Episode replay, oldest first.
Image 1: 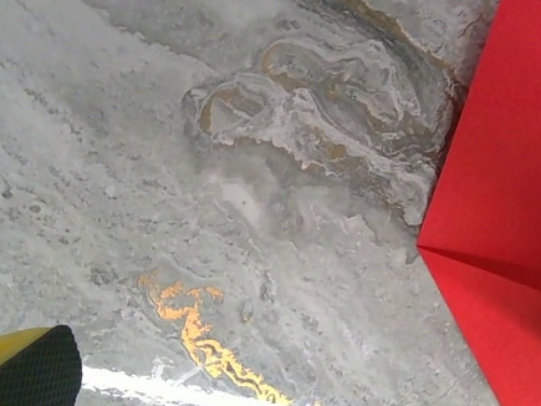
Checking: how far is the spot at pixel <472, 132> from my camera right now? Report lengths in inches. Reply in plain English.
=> Close to 6.8 inches.
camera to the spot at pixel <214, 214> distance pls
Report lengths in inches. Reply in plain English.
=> It's roughly 6.3 inches from the lens.
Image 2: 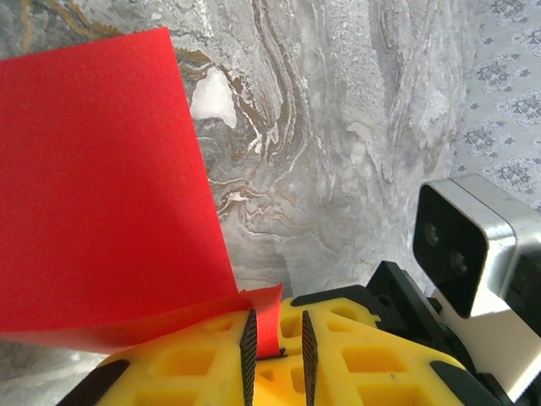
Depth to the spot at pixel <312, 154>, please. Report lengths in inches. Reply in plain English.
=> Looks like 6.7 inches.
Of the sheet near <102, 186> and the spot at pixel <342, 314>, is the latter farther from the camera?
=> yep
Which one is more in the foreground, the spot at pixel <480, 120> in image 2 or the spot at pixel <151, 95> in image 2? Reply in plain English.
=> It's the spot at pixel <151, 95> in image 2.
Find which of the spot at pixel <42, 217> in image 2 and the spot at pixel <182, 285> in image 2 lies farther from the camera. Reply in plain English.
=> The spot at pixel <182, 285> in image 2 is further away.
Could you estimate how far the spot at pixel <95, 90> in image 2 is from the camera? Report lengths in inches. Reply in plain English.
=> 2.6 inches from the camera.
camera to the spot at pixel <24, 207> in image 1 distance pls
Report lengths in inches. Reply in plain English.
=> Roughly 5.7 inches from the viewpoint.
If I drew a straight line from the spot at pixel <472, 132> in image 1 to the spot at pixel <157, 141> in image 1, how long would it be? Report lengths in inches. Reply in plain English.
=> My estimate is 4.3 inches.
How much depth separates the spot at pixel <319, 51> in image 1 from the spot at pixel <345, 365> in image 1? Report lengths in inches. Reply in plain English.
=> The gap is 0.9 inches.
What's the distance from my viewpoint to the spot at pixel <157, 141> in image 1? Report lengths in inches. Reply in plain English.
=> Roughly 6.0 inches from the viewpoint.
